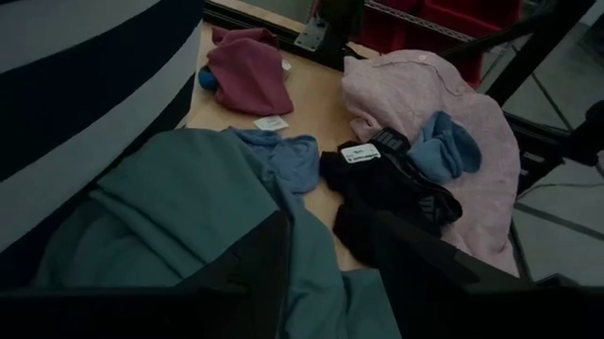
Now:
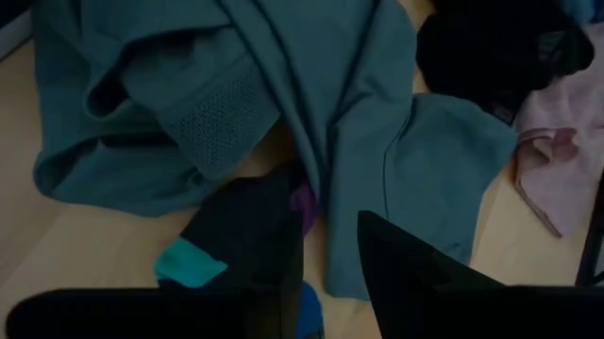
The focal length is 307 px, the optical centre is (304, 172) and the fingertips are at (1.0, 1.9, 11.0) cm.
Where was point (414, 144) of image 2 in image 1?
[360, 315]
